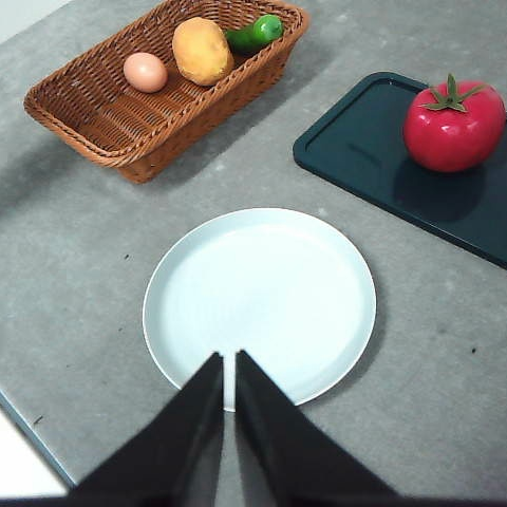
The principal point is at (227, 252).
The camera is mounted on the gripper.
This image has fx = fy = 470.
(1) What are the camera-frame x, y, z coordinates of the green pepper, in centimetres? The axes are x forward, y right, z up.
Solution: (51.2, 3.1, 23.7)
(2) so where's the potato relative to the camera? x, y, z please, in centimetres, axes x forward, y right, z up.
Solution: (52.3, -2.7, 22.3)
